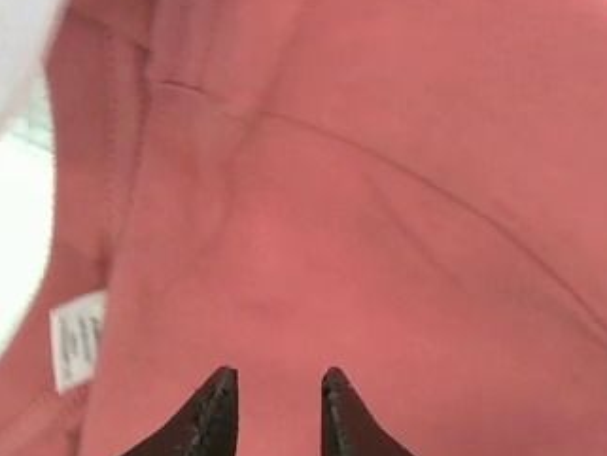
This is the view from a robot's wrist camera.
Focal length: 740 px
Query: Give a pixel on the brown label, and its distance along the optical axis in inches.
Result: There isn't a brown label in this view.
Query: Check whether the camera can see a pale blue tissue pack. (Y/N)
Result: N
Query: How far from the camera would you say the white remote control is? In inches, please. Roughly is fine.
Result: This photo doesn't show any white remote control.
Query: What is the true 3D distance from the white label at pixel (78, 343) to point (424, 252)? In inches, please. Roughly is fine.
Result: They're about 4 inches apart.
